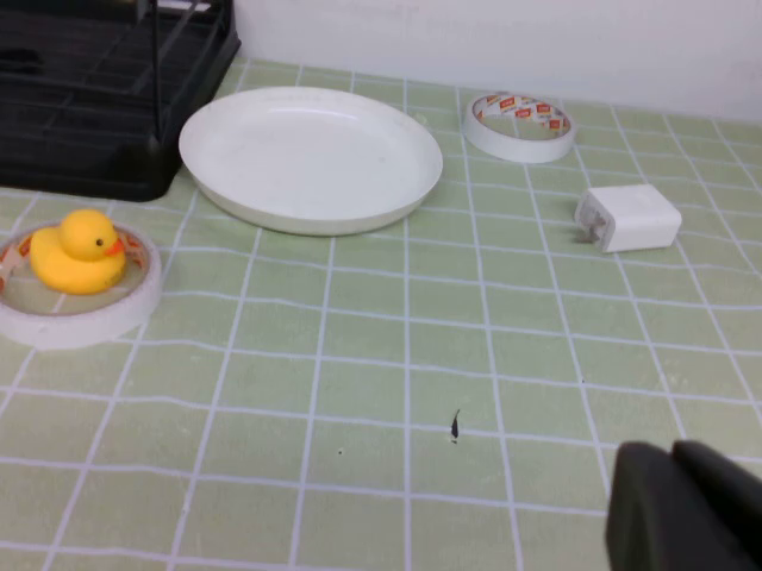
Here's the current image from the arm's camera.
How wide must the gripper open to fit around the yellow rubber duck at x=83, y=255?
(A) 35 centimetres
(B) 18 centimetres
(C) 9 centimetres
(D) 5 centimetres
(D) 5 centimetres
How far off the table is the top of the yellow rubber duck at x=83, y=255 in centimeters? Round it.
4 centimetres
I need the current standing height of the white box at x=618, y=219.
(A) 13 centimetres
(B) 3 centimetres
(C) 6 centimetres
(B) 3 centimetres
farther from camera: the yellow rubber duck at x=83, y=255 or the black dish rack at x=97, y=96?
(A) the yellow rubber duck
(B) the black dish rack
(B) the black dish rack
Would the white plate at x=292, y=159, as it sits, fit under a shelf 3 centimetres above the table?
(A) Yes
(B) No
(A) Yes
